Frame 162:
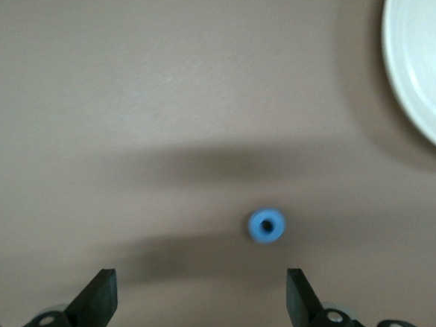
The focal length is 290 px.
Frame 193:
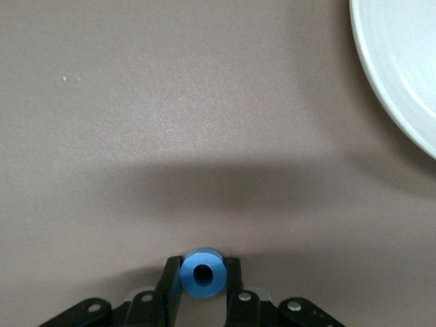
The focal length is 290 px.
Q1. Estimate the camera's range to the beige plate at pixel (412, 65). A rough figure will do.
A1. 152 millimetres

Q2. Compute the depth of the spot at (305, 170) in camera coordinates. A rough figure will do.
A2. 161 millimetres

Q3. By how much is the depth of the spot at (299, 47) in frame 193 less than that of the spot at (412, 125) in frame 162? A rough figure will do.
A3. 61 millimetres

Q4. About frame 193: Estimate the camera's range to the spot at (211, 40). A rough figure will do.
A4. 156 millimetres

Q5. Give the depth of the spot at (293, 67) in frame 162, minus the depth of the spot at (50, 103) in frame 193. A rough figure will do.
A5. 56 millimetres

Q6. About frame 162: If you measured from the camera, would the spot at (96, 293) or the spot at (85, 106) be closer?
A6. The spot at (96, 293)

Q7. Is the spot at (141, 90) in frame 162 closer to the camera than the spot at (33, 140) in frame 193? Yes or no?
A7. No

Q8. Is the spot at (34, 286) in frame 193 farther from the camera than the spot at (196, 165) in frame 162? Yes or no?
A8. No

